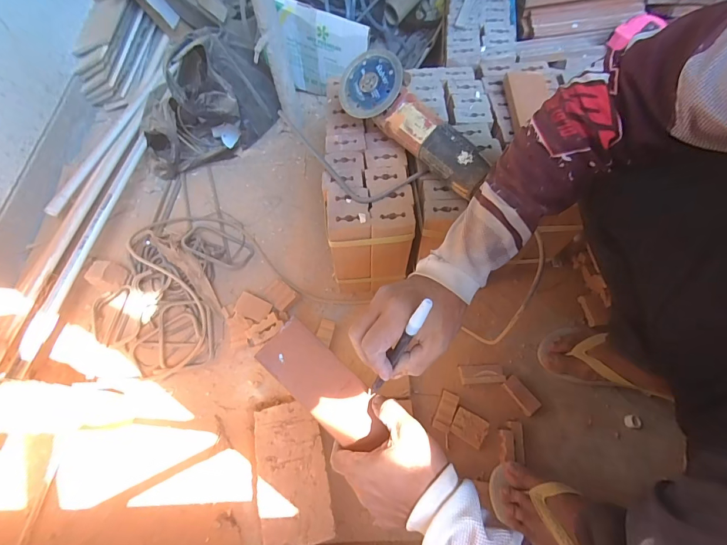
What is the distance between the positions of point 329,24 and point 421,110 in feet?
1.433

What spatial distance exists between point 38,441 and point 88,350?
15.8 cm

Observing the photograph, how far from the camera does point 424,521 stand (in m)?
0.301

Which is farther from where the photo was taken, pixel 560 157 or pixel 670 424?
pixel 670 424

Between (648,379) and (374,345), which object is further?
(648,379)

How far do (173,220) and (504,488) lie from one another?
799 millimetres

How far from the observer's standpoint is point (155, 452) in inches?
22.74

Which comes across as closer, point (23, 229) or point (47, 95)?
point (23, 229)

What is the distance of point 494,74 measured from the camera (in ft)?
2.130

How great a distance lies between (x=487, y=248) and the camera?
32.7 cm

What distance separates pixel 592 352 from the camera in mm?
583

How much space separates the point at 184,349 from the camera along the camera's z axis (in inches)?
25.44

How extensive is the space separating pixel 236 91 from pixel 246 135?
9.8 centimetres

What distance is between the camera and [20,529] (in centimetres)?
54.9

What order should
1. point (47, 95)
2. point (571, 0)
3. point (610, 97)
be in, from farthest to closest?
1. point (47, 95)
2. point (571, 0)
3. point (610, 97)

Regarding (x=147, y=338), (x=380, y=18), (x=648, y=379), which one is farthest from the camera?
(x=380, y=18)

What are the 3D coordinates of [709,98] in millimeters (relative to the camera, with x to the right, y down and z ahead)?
(245, -123, 248)

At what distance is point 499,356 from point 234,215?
2.044ft

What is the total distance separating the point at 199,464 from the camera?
570mm

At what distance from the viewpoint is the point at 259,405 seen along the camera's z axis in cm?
61.2

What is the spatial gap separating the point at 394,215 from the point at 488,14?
55.2cm

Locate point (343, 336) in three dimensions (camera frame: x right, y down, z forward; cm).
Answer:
(-3.7, 11.9, 65.0)

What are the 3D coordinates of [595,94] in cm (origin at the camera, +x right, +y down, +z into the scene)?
(19.8, -15.2, 30.0)
